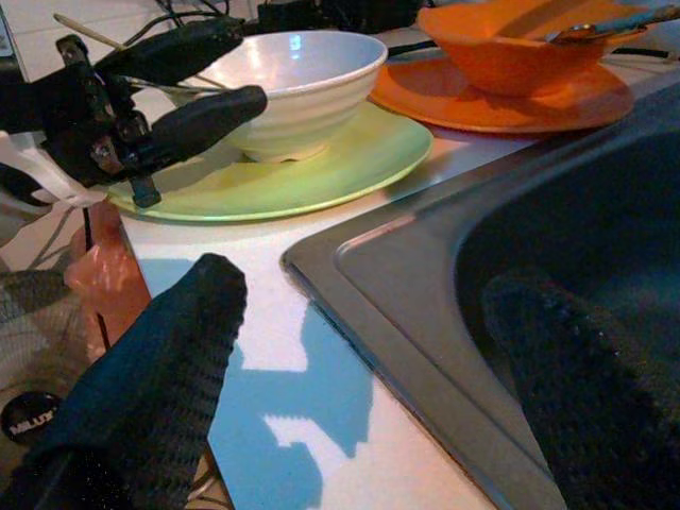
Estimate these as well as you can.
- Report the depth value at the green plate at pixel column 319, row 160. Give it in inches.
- Approx. 11.8 inches.
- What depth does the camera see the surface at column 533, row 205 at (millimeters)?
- Approx. 279 millimeters.
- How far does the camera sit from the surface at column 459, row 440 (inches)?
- Approx. 5.4 inches.
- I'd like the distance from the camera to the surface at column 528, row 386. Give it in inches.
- Approx. 3.3 inches.
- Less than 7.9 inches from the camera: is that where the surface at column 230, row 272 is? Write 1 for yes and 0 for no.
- 1
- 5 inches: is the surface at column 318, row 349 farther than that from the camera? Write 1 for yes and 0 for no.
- 1
